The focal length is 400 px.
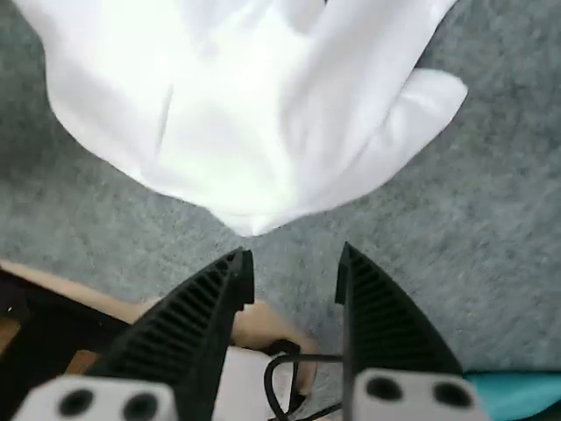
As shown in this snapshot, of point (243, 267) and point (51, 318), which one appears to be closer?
point (243, 267)

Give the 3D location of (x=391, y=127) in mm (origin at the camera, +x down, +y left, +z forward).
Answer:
(-34, -51, 175)

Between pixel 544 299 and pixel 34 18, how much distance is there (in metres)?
0.292

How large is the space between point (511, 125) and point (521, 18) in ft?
0.145

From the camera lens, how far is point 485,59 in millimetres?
159

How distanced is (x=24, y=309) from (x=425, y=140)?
270 mm

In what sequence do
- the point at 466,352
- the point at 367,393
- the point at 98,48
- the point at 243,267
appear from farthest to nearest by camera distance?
the point at 466,352 → the point at 98,48 → the point at 243,267 → the point at 367,393

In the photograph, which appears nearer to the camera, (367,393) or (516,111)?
(367,393)

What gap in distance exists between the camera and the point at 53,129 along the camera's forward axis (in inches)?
7.64

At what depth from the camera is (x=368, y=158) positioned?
184mm

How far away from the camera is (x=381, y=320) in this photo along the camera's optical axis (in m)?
0.098

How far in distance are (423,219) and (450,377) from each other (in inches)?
5.34

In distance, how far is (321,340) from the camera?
0.270m

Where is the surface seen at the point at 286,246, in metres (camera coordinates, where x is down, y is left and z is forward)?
(0.024, -0.006, 0.226)

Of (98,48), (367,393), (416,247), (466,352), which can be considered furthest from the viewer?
(466,352)

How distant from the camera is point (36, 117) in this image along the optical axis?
0.191m

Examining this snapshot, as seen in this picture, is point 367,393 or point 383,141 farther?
point 383,141

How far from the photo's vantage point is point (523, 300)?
0.234 metres

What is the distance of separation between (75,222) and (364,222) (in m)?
0.161

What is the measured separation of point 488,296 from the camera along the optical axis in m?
0.234

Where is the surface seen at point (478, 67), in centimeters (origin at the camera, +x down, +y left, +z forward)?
(-5.5, -8.2, 16.1)

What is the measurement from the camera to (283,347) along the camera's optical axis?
27.4 centimetres

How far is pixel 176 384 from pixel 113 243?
0.172 meters
